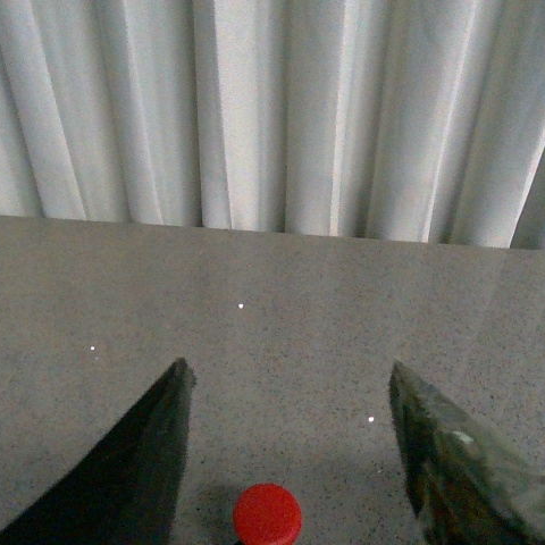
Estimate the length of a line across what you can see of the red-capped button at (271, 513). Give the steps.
Physical size: about 3.7 cm
Opposite edges: (233, 513), (301, 513)
Size in pixels = 301 - 233 = 68 px
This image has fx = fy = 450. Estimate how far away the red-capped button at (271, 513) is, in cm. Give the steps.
Distance from the camera = focal length * physical size / size in pixels = 450 * 3.7 / 68 = 24.5 cm
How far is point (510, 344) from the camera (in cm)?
47.6
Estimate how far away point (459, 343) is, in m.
0.48
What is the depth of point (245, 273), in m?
0.61
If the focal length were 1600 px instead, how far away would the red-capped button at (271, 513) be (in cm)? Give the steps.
Distance from the camera = focal length * physical size / size in pixels = 1600 * 3.7 / 68 = 87.1 cm
